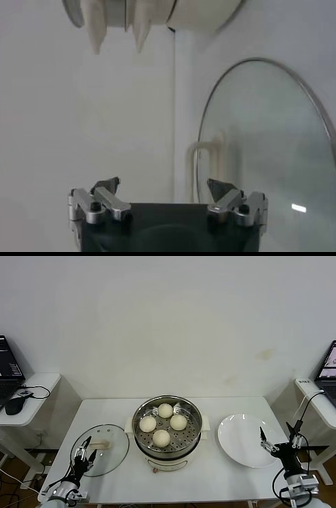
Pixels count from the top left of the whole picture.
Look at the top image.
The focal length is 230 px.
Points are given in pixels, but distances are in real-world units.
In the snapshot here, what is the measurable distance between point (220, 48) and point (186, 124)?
0.216 meters

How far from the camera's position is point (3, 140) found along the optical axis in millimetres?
562

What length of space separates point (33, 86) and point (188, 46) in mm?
420

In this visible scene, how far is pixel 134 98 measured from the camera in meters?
0.624

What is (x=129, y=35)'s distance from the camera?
633mm

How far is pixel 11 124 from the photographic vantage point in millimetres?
567

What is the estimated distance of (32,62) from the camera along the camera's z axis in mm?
582

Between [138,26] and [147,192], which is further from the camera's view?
[147,192]

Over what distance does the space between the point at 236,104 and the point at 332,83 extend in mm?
129

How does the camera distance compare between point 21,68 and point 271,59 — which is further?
point 21,68

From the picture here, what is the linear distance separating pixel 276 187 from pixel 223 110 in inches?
5.35

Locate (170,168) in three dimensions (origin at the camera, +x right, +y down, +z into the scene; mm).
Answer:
(5, 117, 627)

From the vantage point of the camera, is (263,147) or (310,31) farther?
(263,147)

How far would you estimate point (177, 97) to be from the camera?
60.0 centimetres

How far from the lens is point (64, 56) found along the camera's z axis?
0.598m

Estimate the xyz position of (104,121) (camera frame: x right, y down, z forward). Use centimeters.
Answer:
(-17.5, -1.0, 60.8)

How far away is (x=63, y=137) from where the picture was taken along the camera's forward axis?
58.9cm

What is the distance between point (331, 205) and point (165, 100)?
0.495 meters

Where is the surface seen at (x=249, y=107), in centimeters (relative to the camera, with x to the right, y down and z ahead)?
(9.6, -2.1, 27.3)

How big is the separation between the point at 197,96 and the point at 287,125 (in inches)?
9.66

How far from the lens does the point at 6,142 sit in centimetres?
56.4

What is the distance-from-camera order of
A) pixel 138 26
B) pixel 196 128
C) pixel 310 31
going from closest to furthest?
pixel 310 31, pixel 138 26, pixel 196 128

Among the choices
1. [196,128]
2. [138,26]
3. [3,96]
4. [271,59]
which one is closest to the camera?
[271,59]
